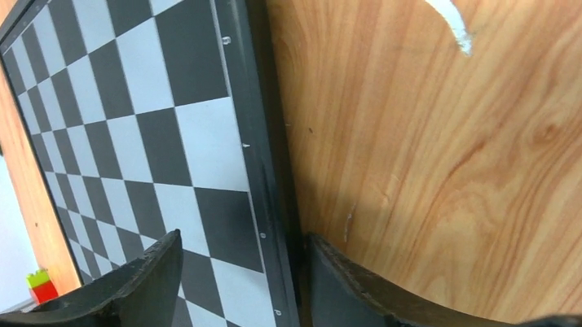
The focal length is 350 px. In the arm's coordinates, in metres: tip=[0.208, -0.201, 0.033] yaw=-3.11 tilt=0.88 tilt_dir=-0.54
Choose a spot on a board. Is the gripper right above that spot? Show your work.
Board: at (136, 73)
Where the gripper would land: (248, 237)
Offset right in the picture ~ -0.073 m
Offset up in the picture ~ 0.060 m
Picture right, in the arm's axes = (cos(yaw), sin(yaw)) = (cos(-3.11), sin(-3.11)) = (-1.000, -0.032)
Picture up, in the arm's axes = (-sin(yaw), cos(yaw)) = (0.032, -1.000)
Move = offset right * picture right + offset up * picture up = -0.073 * (-1.000, -0.032) + 0.060 * (0.032, -1.000) = (0.075, -0.058) m
Target = tip + move = (0.208, -0.201) + (0.075, -0.058) = (0.283, -0.259) m
Distance to move = sqrt(0.075**2 + (-0.058)**2) = 0.095 m
Lined up (within 0.02 m)? 0.095 >= 0.02, so no
